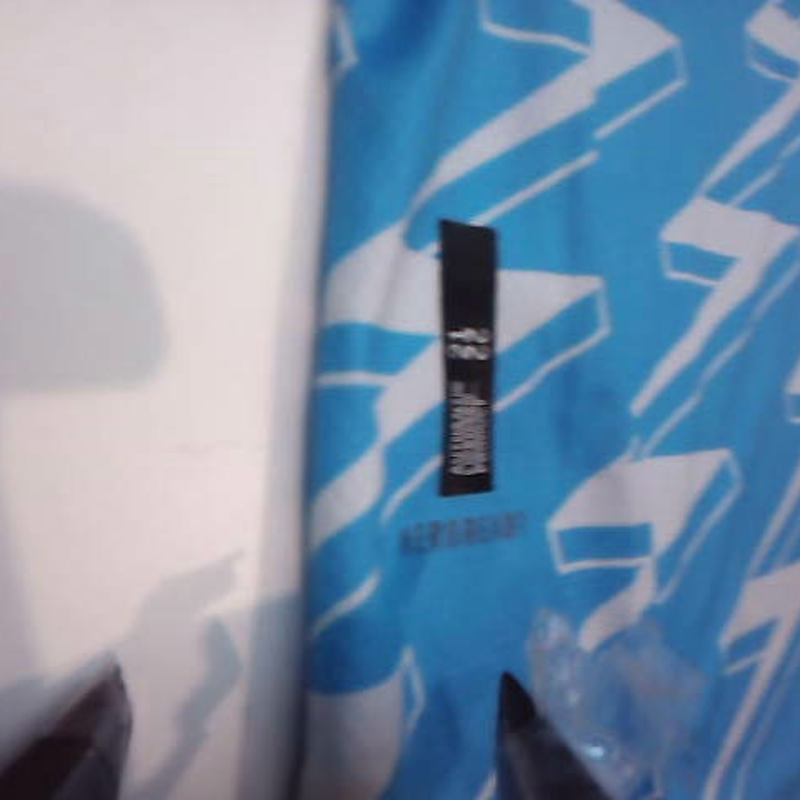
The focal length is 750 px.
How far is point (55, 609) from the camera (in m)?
0.103
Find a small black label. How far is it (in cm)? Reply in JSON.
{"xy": [469, 245], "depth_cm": 15.2}
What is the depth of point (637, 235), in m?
0.191
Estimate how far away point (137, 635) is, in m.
0.110
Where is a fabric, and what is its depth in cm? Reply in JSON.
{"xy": [675, 165], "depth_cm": 20.2}
